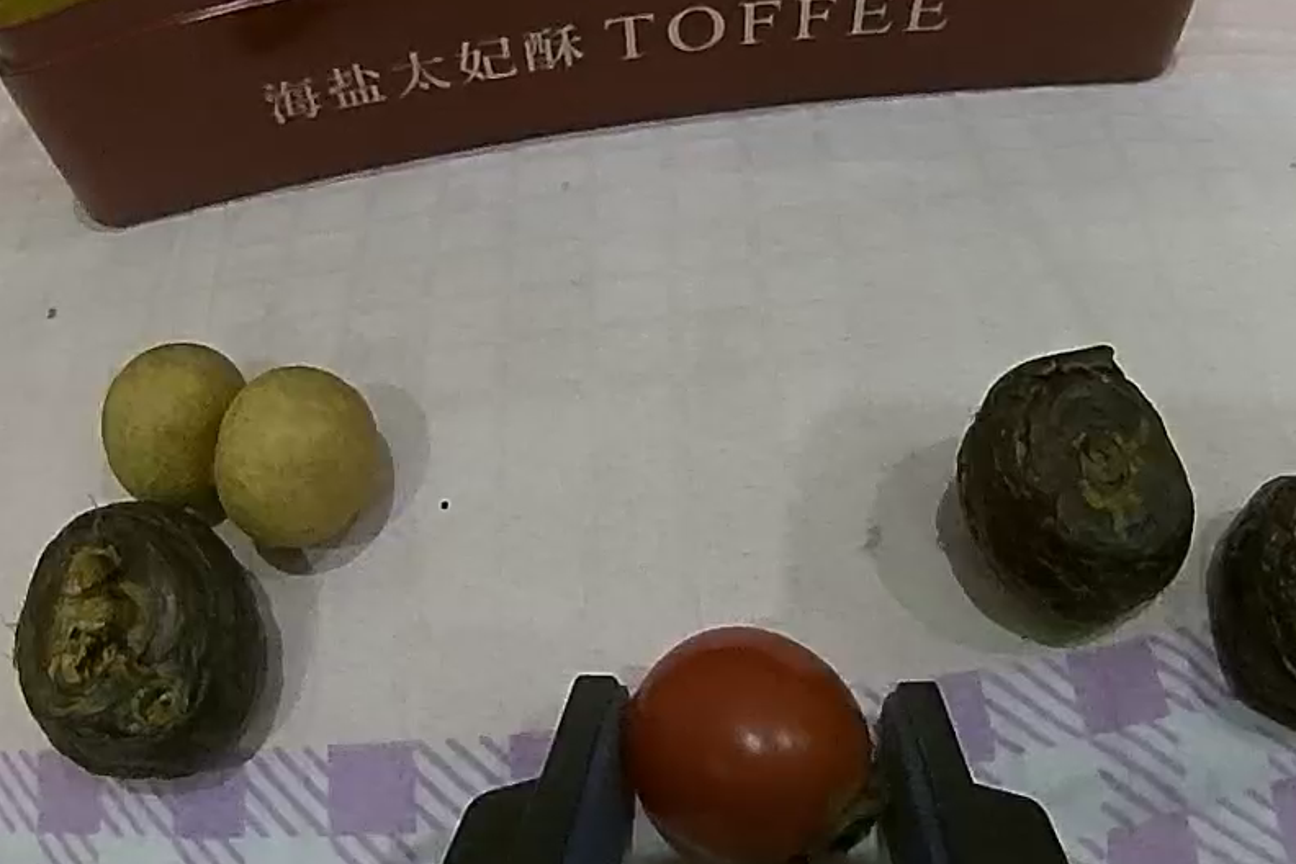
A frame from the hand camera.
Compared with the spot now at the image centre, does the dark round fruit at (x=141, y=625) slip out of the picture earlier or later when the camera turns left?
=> later
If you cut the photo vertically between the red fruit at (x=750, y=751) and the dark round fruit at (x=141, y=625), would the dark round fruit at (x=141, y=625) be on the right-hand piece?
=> no
